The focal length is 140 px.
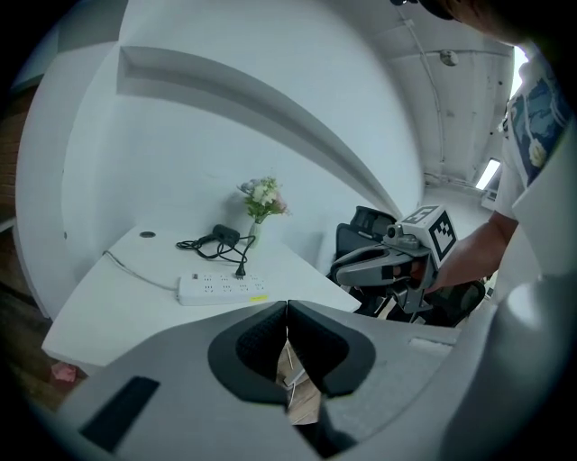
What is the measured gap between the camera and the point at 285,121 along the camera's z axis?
690mm

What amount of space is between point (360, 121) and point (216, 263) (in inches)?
53.13

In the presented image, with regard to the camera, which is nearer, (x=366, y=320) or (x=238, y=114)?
(x=366, y=320)

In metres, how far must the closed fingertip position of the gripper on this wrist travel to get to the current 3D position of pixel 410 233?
0.192

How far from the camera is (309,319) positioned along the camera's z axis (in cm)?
7.7

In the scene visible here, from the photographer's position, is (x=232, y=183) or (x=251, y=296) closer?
(x=251, y=296)

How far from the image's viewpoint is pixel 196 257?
0.424 metres

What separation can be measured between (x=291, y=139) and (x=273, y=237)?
0.639m

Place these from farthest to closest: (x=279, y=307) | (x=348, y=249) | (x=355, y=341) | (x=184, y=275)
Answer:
(x=348, y=249) > (x=184, y=275) > (x=279, y=307) > (x=355, y=341)

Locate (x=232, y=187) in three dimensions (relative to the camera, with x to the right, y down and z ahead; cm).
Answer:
(-29.3, -21.7, 65.4)

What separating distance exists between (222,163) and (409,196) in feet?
10.627

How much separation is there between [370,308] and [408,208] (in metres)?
2.662

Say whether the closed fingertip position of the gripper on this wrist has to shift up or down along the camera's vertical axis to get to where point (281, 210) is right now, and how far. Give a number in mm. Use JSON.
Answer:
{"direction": "up", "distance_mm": 146}

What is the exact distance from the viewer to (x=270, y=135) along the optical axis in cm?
67.7

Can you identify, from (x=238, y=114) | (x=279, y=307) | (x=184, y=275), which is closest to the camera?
(x=279, y=307)

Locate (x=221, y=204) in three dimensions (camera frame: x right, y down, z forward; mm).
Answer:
(-346, -128, 647)

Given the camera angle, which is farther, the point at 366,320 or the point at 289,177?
the point at 289,177

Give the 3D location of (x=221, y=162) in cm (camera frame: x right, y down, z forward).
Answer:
(-33.3, -33.1, 58.8)

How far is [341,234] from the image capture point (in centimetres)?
106.0

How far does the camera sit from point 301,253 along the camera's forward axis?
1.085 metres

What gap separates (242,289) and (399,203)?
251.2 cm

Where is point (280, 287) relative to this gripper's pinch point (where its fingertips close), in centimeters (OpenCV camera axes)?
(-3.6, 14.0, 32.2)

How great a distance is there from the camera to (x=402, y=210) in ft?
6.654

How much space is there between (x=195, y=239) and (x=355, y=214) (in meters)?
1.040

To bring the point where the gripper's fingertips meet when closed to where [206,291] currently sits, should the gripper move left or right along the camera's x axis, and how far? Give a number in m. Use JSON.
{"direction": "left", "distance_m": 0.194}

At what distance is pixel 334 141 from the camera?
2.666ft

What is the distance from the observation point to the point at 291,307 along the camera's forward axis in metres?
0.099
